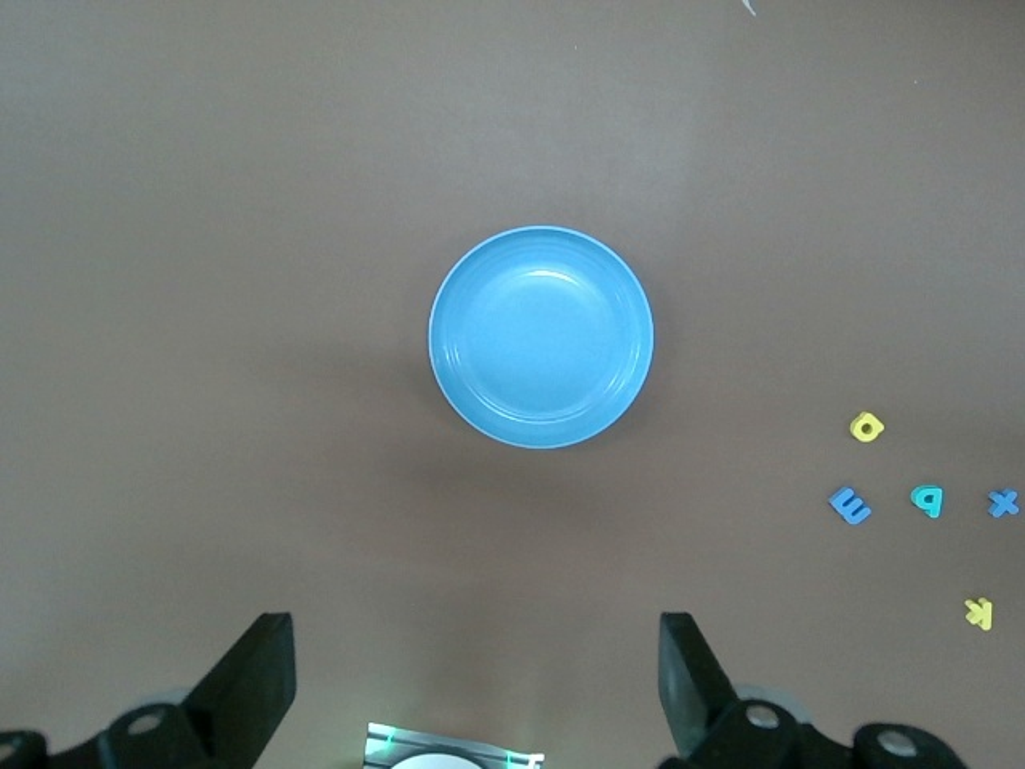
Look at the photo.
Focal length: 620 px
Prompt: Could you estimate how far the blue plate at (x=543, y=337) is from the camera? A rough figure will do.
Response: about 56 centimeters

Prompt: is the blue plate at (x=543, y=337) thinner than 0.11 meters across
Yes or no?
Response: no

